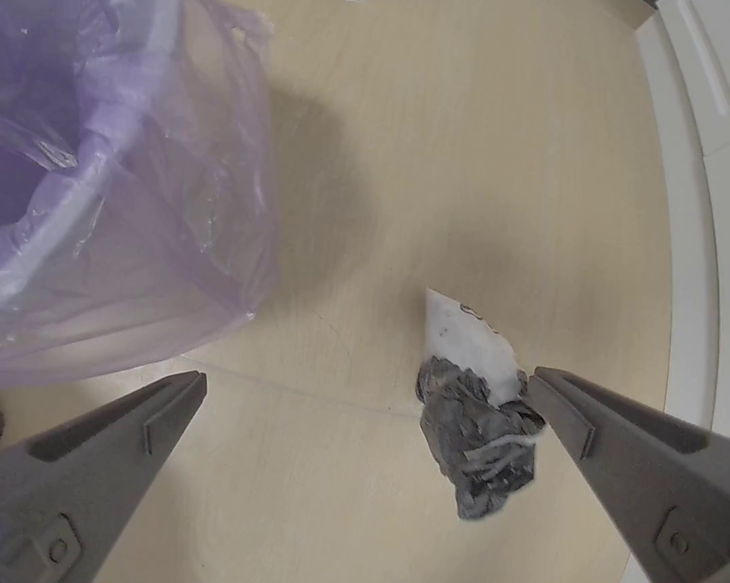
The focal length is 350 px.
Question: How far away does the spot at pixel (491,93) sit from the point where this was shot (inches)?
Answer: about 15.9 in

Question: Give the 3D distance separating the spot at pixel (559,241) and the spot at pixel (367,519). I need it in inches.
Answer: about 14.6 in

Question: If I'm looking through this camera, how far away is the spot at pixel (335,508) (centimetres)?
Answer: about 32.0 cm

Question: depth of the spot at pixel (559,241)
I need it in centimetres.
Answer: about 39.9 cm

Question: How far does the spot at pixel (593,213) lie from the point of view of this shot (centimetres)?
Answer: about 41.7 cm

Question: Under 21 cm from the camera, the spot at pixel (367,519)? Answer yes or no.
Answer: no

